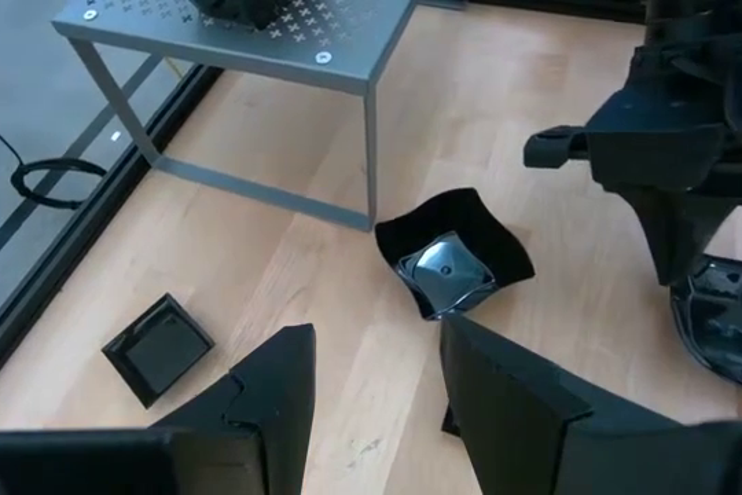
Prompt: 16 cm forward along the gripper axis — would that still leave it short of the wavy-edged plate near (452, 260)? (Y/N)
Response: Y

Prompt: teleop check: sideways distance from claw to the wavy-edged plate near (452, 260) in cm?
Response: right: 8.2 cm

